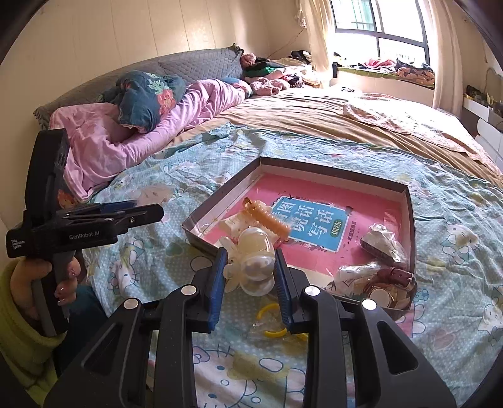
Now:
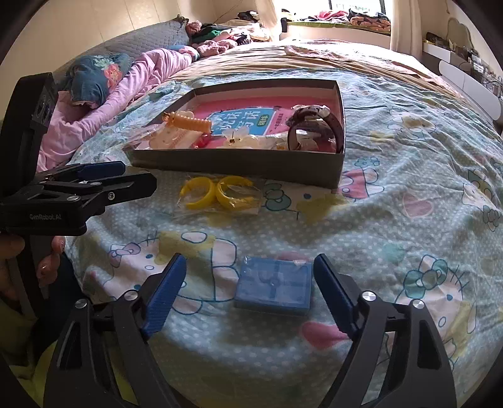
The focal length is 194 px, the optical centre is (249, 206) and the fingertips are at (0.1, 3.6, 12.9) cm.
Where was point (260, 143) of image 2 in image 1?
[338, 274]
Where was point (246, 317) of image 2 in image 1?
out of view
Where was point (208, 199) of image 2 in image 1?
[286, 331]
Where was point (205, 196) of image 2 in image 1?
[283, 329]
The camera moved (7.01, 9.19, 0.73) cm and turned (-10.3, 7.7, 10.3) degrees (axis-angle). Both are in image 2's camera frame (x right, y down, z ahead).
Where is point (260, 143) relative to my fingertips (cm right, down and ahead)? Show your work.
In image 1: (338, 274)
Lens distortion: too large to triangulate
Depth ≈ 19.5 cm
Right of the camera ≈ 1.1 cm
Down from the camera ≈ -6.6 cm
Offset = (right, down, depth) − fingertips = (1.1, -6.6, 19.5) − (0.1, 3.6, 12.9) = (1.0, -10.2, 6.6) cm
Between the fingers? no
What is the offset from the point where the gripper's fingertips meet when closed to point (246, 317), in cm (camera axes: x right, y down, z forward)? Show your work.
In image 1: out of view, so can't triangulate
Depth ≈ 11.0 cm
Right of the camera ≈ -0.2 cm
Down from the camera ≈ 7.1 cm
Offset = (right, down, depth) − fingertips = (-0.2, 7.1, 11.0) − (0.1, 3.6, 12.9) = (-0.3, 3.5, -1.9) cm
Between the fingers? no
